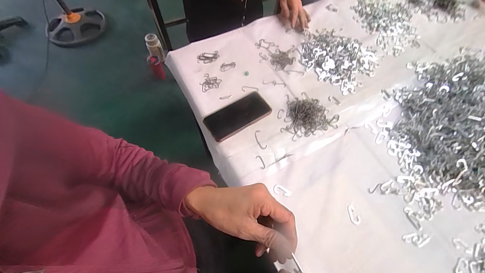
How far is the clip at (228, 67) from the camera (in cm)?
63.2
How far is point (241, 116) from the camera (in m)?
0.541
